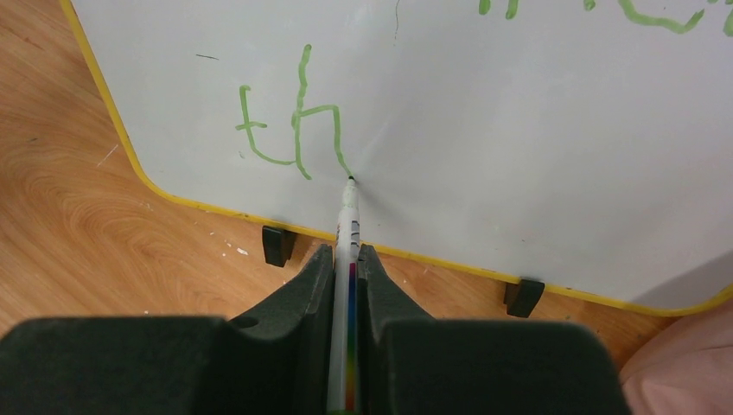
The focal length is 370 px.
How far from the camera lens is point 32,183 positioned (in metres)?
0.282

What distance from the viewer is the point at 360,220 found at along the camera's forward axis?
218 mm

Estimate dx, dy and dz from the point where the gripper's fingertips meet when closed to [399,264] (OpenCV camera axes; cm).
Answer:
(3.1, 2.1, 10.7)

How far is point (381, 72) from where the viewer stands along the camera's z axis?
0.514 feet

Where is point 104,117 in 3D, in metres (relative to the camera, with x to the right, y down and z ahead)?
(-0.204, -0.069, 0.289)

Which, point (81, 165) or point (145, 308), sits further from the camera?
point (81, 165)

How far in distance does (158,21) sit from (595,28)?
0.178m

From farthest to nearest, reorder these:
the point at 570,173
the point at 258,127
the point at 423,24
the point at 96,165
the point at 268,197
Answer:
the point at 96,165 > the point at 268,197 > the point at 258,127 > the point at 570,173 > the point at 423,24

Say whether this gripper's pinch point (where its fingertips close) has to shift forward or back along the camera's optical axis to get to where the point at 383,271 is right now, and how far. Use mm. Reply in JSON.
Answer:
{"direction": "back", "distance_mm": 37}

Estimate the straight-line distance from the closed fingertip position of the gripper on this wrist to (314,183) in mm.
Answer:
70

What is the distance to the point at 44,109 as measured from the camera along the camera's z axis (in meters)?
0.293

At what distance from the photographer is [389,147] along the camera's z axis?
0.180 meters

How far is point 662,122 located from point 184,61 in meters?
0.208

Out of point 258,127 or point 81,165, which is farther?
point 81,165

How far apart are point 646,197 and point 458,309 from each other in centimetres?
12.8

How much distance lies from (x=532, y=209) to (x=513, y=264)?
0.141ft

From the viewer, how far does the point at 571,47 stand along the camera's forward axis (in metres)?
0.133

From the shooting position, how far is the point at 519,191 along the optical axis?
17.9 cm

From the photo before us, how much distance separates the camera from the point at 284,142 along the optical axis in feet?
0.636

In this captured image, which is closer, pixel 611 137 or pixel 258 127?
pixel 611 137

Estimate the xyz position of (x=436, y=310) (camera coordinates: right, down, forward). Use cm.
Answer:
(4.9, 7.1, 24.9)

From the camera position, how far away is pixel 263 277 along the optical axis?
259 mm

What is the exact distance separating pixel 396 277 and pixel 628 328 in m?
0.152

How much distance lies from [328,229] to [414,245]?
0.175 ft

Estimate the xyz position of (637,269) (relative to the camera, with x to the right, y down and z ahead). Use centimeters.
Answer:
(14.4, 3.4, 19.4)

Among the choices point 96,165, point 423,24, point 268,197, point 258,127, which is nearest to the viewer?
point 423,24

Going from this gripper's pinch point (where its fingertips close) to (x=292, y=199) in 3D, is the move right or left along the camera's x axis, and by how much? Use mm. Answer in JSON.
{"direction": "left", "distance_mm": 36}
